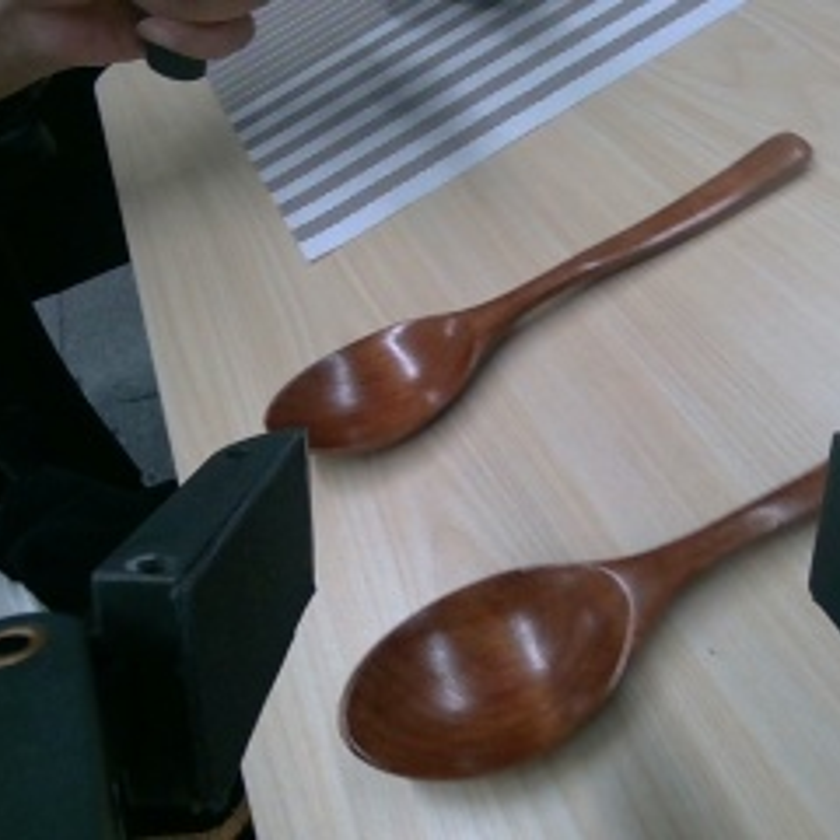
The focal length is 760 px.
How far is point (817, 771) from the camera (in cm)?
14.4
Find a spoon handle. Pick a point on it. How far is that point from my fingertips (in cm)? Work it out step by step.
Where the fingertips would meet: pixel (549, 464), depth ≈ 11.2 cm
Spoon handle: pixel (775, 162), depth ≈ 23.3 cm
Ahead = object depth - fingertip depth = 23.3 - 11.2 = 12.1 cm
Right of the fingertips ≈ 7.9 cm
Down from the fingertips ≈ -8.5 cm
Total distance = √(ahead² + right² + down²) = √(12.1² + 7.9² + (-8.5)²) = 16.8 cm
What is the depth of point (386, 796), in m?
0.168
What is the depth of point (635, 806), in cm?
15.1
